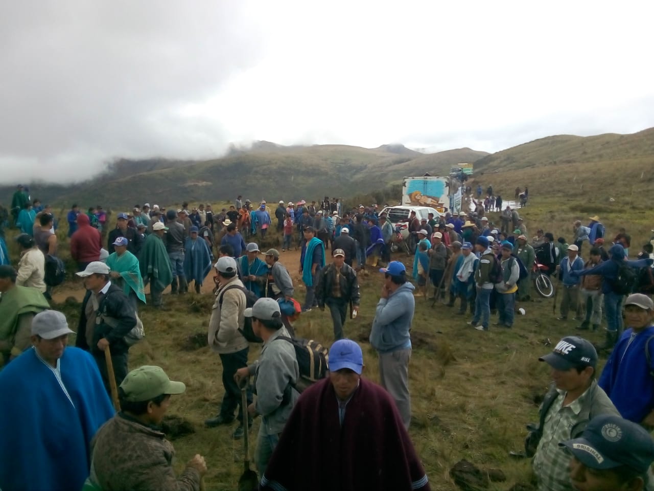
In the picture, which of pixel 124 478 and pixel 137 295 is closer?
pixel 124 478

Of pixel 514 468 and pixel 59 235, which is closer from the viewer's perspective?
pixel 514 468

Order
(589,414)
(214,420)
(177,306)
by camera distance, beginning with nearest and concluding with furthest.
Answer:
(589,414)
(214,420)
(177,306)

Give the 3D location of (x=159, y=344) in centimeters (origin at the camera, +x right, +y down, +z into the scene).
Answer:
(-302, 178, 805)

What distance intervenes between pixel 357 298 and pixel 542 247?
7.87 m

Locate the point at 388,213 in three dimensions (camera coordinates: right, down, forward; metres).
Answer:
(2.68, -1.43, 19.66)

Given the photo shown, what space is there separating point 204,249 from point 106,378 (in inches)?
226

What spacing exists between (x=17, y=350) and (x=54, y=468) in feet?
4.83

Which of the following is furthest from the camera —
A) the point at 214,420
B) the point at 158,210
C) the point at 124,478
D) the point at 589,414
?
the point at 158,210

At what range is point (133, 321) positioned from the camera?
4402 mm

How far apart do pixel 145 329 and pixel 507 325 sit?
7.63m

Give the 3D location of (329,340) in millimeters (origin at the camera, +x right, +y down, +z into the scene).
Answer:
(51, 1745, 8188)

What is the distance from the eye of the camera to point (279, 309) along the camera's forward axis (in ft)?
12.2

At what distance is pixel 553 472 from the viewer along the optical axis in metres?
2.60

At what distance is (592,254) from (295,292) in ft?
23.9

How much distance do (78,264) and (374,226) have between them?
9.11 m

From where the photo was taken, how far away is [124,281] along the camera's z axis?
677 cm

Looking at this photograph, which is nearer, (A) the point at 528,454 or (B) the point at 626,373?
(B) the point at 626,373

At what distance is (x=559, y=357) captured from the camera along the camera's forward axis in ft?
8.97

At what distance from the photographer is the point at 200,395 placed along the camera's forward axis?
6.14 m

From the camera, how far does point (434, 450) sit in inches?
197

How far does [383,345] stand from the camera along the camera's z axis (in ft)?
15.8

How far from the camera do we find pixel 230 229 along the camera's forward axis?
30.2 ft
